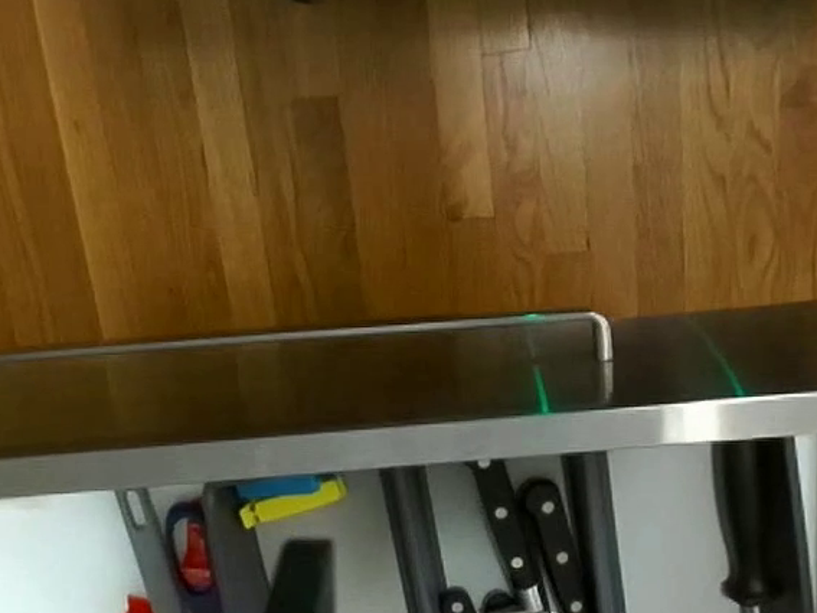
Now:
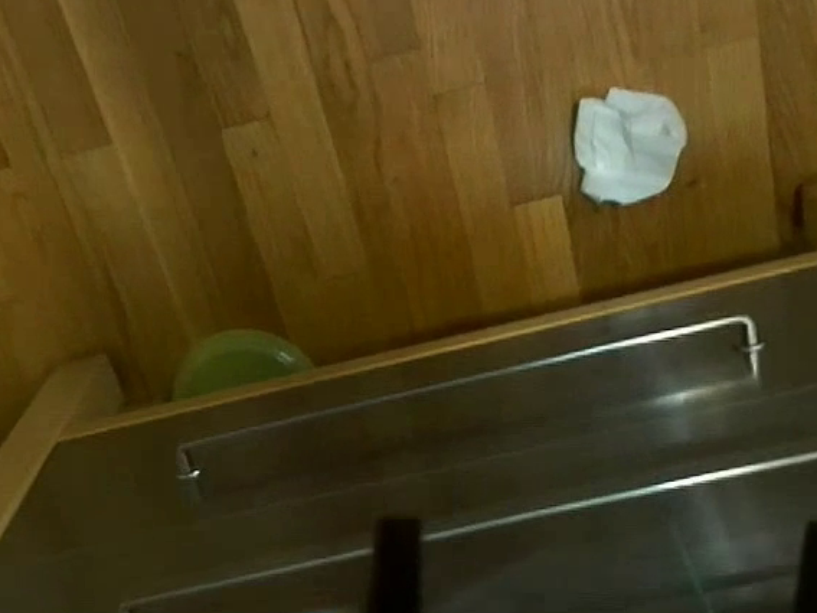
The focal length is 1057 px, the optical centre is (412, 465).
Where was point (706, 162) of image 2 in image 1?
hidden
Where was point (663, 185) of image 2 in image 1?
hidden
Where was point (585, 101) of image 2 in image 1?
hidden
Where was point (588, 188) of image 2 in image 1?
hidden
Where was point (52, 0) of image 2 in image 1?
[76, 237]
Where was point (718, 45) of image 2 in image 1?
hidden
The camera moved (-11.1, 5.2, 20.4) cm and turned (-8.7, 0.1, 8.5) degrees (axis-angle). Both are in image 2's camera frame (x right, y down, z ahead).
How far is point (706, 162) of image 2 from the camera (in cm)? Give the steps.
In image 1: hidden, so can't triangulate
Depth by eye ≈ 113.7 cm
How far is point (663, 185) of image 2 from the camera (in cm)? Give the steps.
In image 1: hidden, so can't triangulate
Depth by eye ≈ 112.3 cm
